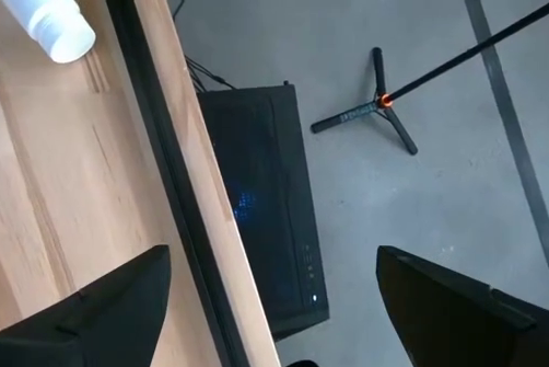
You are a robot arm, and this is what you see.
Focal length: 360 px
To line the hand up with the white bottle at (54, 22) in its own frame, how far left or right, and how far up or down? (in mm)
It's 141 millimetres left and 83 millimetres up in the gripper's frame.
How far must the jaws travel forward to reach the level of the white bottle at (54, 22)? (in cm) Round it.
Something like 17 centimetres.
